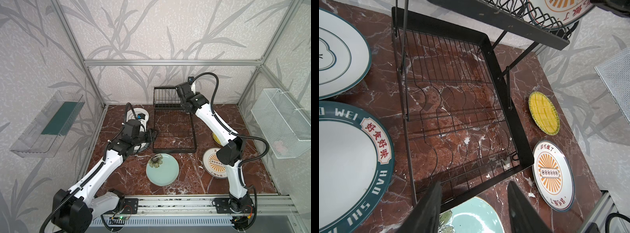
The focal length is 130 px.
I need to move sideways to line up with the sunburst plate at x=560, y=6, and the move is 5.9 in to the right.
In the gripper's forward direction, the gap from the tips to the sunburst plate at x=560, y=6 measures 9.0 in.
